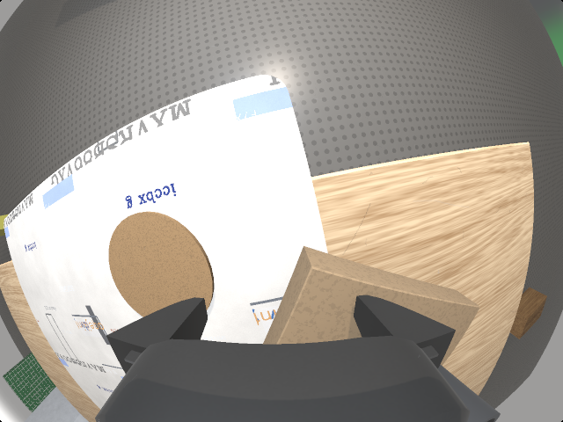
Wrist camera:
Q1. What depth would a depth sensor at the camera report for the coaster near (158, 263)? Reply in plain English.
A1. The coaster near (158, 263) lies at roughly 134mm from the camera.

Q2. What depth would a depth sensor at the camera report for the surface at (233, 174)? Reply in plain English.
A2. The surface at (233, 174) lies at roughly 131mm from the camera.

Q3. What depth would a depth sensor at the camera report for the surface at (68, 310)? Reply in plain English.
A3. The surface at (68, 310) lies at roughly 147mm from the camera.

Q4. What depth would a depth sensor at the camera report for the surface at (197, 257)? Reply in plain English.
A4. The surface at (197, 257) lies at roughly 134mm from the camera.

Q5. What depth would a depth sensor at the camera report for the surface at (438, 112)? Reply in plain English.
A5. The surface at (438, 112) lies at roughly 723mm from the camera.

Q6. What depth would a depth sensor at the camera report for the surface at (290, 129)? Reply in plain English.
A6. The surface at (290, 129) lies at roughly 128mm from the camera.

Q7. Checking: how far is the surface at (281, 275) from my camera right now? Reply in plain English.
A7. In this image, the depth of the surface at (281, 275) is roughly 141mm.

